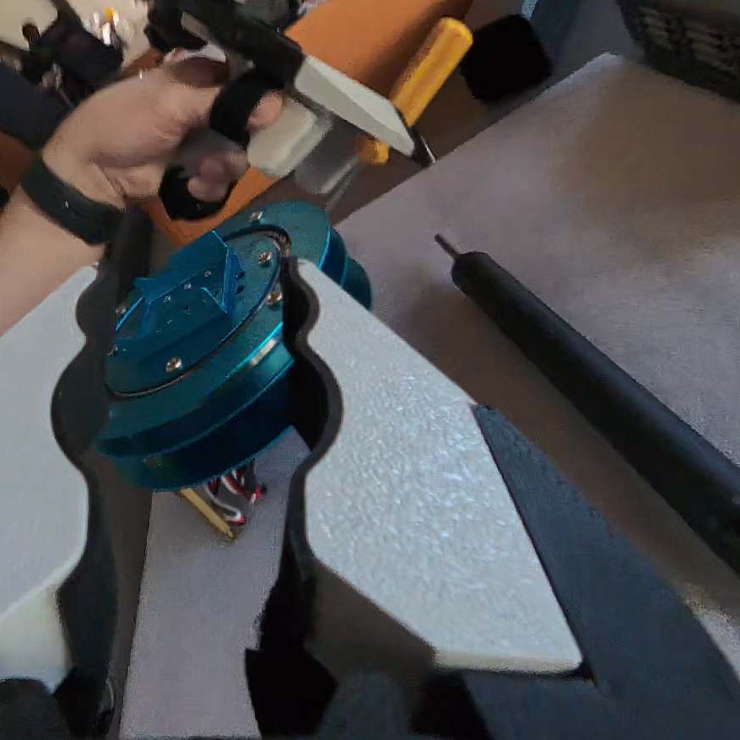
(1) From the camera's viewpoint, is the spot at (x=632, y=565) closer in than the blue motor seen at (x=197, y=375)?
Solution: Yes
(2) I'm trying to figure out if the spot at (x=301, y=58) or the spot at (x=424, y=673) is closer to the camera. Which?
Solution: The spot at (x=424, y=673)
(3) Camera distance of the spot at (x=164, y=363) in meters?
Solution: 0.190 m
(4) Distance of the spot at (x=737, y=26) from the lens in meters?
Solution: 0.271 m
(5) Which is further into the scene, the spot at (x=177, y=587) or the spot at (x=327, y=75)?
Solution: The spot at (x=327, y=75)
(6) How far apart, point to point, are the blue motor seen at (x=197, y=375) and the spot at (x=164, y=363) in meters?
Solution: 0.015 m
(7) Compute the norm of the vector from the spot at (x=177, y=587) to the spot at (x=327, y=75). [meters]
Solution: 0.235 m
